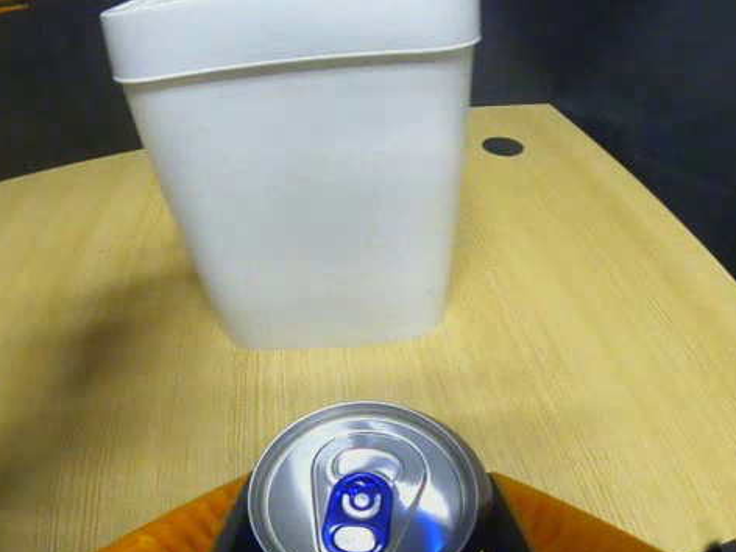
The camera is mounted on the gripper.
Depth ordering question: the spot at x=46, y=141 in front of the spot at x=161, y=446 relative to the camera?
No
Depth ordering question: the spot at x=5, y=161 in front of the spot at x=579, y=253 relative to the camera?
No
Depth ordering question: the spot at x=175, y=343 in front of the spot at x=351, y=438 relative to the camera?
No
